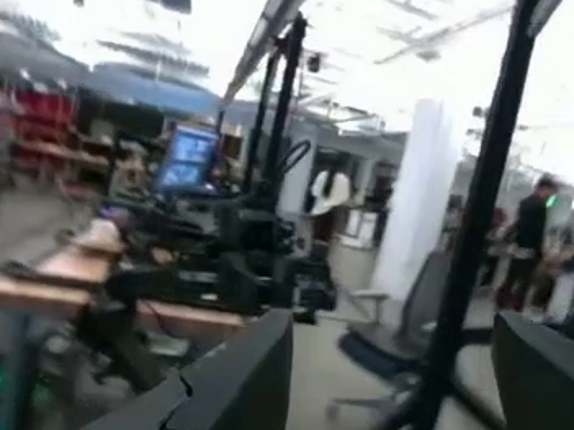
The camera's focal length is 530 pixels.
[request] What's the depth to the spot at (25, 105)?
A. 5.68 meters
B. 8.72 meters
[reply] A.
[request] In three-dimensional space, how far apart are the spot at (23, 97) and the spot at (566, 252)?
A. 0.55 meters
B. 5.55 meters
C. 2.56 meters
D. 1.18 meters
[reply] B.
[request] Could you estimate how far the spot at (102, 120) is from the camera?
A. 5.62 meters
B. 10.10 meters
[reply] A.
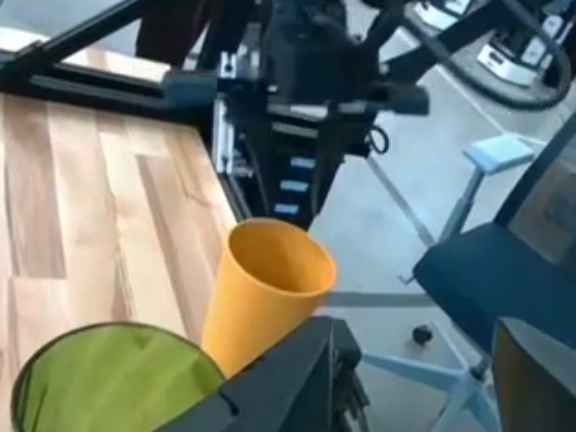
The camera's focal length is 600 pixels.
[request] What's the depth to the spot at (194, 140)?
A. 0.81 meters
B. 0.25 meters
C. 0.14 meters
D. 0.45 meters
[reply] A.
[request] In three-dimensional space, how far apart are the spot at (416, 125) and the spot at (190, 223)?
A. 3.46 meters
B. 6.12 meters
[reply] A.
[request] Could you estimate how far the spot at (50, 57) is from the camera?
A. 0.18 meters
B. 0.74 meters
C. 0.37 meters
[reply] B.
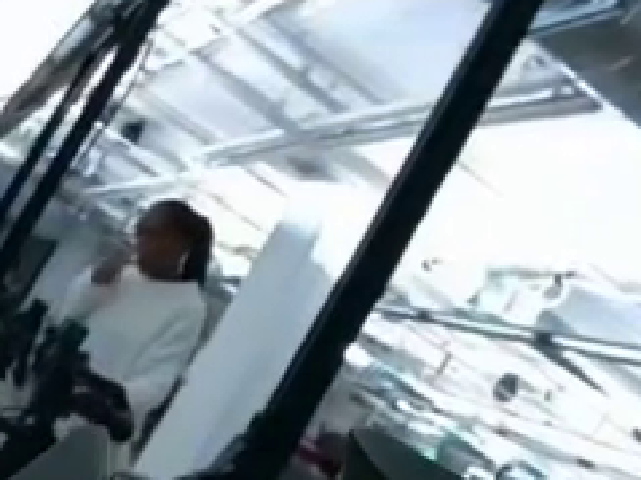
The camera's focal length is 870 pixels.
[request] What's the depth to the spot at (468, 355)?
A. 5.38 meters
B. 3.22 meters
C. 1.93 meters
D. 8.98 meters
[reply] A.
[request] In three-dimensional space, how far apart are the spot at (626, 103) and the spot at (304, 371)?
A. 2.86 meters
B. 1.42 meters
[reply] A.
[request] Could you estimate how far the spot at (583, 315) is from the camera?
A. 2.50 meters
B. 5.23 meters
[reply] B.
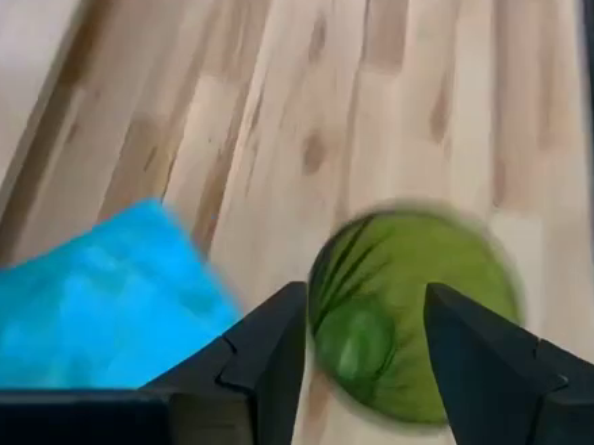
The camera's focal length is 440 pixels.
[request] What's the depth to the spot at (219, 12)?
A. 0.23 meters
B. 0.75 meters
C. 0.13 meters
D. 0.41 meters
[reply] D.
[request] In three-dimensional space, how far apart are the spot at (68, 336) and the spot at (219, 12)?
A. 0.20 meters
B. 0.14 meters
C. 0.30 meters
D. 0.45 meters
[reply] C.
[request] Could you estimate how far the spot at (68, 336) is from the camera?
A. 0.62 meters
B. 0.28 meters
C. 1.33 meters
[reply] B.
